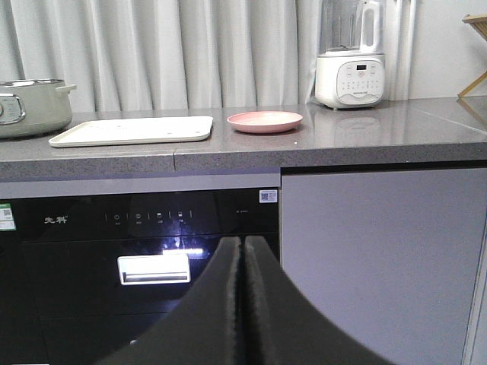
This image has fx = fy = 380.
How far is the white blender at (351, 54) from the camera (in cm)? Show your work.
Real size: about 19.6 cm
Edge pixels: (319, 54), (383, 54)
Apparent size = 383 - 319 = 64 px
Depth = focal length * real size / apparent size = 380 * 19.6 / 64 = 116.4 cm
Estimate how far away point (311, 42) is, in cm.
131.8
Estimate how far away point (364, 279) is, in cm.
89.3
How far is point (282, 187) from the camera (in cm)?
82.0
